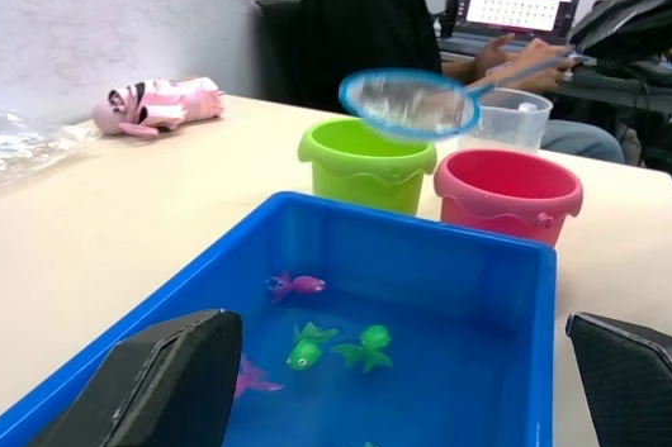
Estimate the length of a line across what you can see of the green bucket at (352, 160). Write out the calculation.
True span ≈ 10.2 cm
Opposite edges: (300, 149), (422, 176)
Span in the image = sqrt((422 - 300)^2 + (176 - 149)^2) = 125 px
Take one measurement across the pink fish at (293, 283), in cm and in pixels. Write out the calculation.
True span ≈ 3.5 cm
Opposite edges: (269, 289), (317, 278)
Span in the image = sqrt((317 - 269)^2 + (289 - 278)^2) = 49 px
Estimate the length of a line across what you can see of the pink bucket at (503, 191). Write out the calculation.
True span ≈ 11.0 cm
Opposite edges: (434, 176), (579, 208)
Span in the image = sqrt((579 - 434)^2 + (208 - 176)^2) = 148 px
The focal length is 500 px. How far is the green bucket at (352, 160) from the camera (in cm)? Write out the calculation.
Distance from the camera = focal length * true span / span in the image = 500 * 10.2 / 125 = 40.8 cm
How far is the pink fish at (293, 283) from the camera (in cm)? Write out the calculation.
Distance from the camera = focal length * true span / span in the image = 500 * 3.5 / 49 = 35.7 cm
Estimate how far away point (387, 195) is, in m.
0.402
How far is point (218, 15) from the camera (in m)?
0.895
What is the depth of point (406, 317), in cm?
35.3
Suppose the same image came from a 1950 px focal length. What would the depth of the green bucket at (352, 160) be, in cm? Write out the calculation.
Distance from the camera = focal length * true span / span in the image = 1950 * 10.2 / 125 = 159.1 cm
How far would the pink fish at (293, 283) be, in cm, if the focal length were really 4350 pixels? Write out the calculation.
Distance from the camera = focal length * true span / span in the image = 4350 * 3.5 / 49 = 310.7 cm
